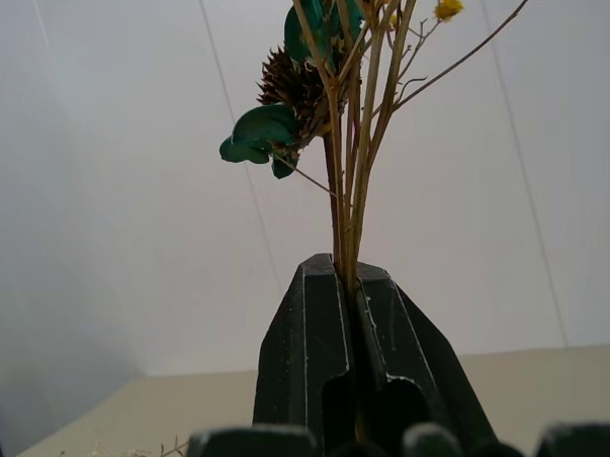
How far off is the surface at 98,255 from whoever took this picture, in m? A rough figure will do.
The surface at 98,255 sits about 0.88 metres away.
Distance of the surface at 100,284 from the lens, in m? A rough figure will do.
It's 0.89 metres away.
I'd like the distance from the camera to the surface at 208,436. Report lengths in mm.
Depth: 50 millimetres.
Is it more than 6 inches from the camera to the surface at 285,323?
no
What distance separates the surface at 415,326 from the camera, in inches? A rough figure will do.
Around 3 inches.
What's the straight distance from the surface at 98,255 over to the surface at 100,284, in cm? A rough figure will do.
It comes to 7 centimetres.
